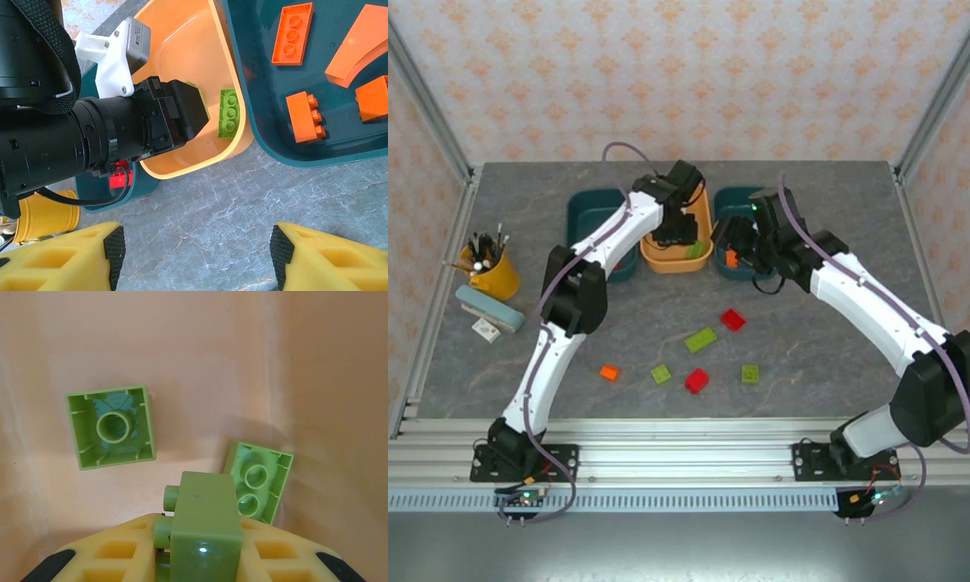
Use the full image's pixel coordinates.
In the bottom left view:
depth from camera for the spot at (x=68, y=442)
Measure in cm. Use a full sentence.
Seen from the camera, the spot at (x=68, y=442) lies at a depth of 11.6 centimeters.
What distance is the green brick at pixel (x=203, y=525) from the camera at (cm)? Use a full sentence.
Seen from the camera, the green brick at pixel (x=203, y=525) lies at a depth of 6.3 centimeters.
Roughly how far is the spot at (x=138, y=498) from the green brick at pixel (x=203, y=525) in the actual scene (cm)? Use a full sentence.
As the crow flies, the spot at (x=138, y=498) to the green brick at pixel (x=203, y=525) is 7.1 centimeters.
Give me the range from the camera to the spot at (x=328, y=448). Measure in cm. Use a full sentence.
Relative to the camera, the spot at (x=328, y=448) sits at a depth of 10.5 centimeters.
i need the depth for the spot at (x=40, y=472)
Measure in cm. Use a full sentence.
From where the picture was taken, the spot at (x=40, y=472) is about 11.6 centimeters away.
